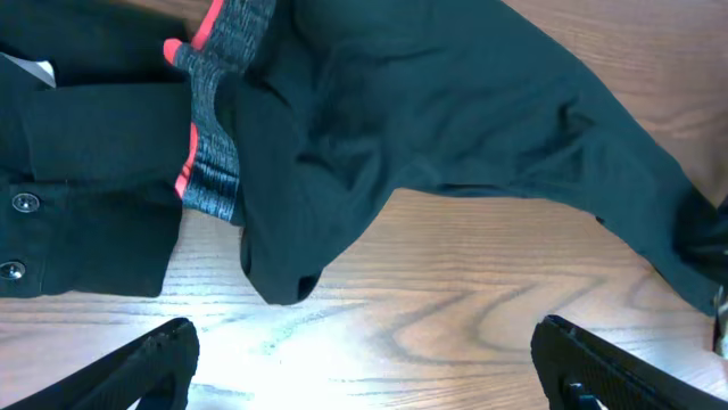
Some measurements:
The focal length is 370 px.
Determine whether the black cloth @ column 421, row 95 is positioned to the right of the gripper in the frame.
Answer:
yes
